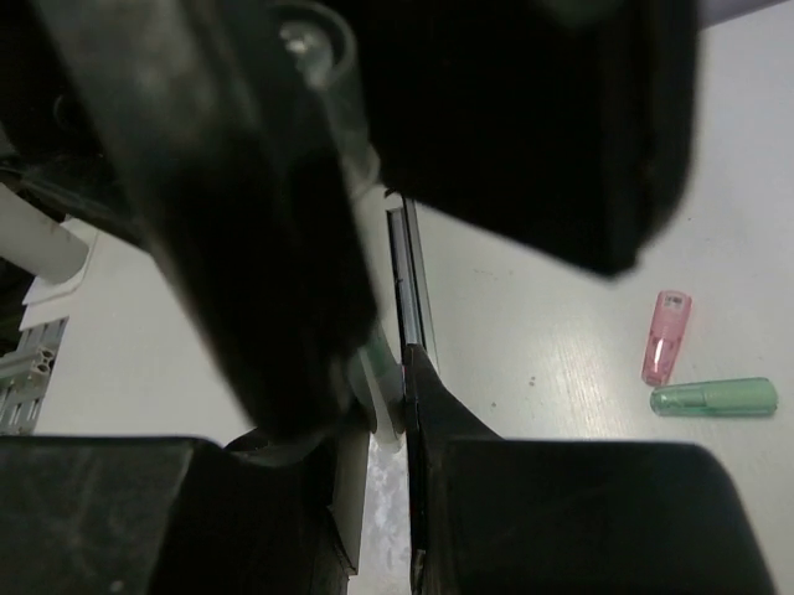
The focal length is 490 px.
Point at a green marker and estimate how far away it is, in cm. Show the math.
Position in the image: (746, 397)
Edge pixels: (713, 382), (713, 415)
Size in pixels = 415 - 382 = 33 px
Physical size ~ 2.5 cm
Distance from the camera = focal length * physical size / size in pixels = 490 * 2.5 / 33 = 37.1 cm
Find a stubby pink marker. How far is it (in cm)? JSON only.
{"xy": [674, 304], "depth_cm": 41.2}
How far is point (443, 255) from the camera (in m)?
0.533
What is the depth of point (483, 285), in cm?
49.9
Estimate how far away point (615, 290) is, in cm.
45.1
